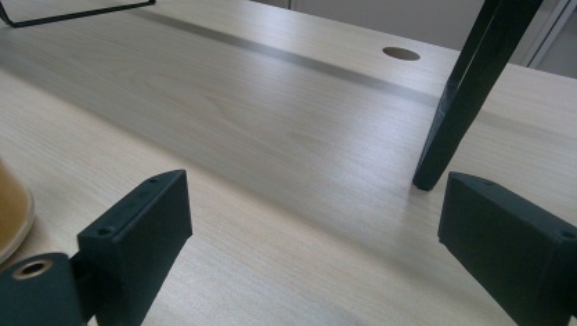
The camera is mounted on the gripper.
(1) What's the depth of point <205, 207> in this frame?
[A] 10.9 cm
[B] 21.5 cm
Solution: [B]
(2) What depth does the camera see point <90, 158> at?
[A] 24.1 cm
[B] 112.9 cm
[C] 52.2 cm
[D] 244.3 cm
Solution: [A]
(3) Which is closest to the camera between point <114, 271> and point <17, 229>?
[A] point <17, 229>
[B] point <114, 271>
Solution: [B]
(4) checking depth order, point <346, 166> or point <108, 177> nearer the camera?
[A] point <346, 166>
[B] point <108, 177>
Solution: [B]
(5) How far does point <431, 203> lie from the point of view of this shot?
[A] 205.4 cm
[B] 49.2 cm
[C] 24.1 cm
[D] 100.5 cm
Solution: [C]
